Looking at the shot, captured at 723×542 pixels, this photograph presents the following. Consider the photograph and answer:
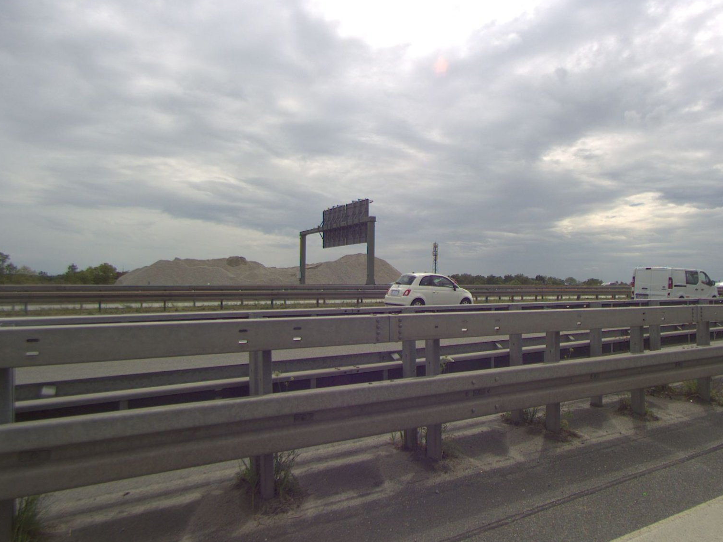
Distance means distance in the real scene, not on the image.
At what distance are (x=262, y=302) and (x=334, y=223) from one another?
31089 mm

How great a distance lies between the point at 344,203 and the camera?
4928 cm

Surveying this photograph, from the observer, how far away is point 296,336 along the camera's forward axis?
2.96 metres

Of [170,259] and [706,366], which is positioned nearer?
[706,366]

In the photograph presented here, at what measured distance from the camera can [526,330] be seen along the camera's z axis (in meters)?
3.90

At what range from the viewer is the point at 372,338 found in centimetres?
322

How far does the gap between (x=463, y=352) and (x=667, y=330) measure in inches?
151

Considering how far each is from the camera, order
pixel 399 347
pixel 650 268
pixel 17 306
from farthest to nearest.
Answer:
pixel 650 268
pixel 17 306
pixel 399 347

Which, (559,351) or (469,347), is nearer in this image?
(469,347)

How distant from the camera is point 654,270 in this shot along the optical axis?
19.4 m

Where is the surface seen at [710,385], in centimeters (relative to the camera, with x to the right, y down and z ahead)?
(480, 152, 620)

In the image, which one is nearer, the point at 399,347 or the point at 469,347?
the point at 399,347

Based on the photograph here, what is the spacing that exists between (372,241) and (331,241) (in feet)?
29.1

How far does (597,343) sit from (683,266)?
18989 millimetres

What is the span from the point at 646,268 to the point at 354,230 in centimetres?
3057

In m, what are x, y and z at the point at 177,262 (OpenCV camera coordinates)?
(-30.02, -1.34, 79.09)

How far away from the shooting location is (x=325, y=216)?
172ft

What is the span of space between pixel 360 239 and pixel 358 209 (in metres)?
2.96

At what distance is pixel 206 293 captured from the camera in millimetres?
18110

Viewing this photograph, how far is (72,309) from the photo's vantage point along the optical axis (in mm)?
16270

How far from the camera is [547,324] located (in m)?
4.02

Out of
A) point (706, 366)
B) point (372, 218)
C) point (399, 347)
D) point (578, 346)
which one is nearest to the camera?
point (399, 347)

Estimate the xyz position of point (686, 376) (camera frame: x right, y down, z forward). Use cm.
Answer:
(337, 105, 468)
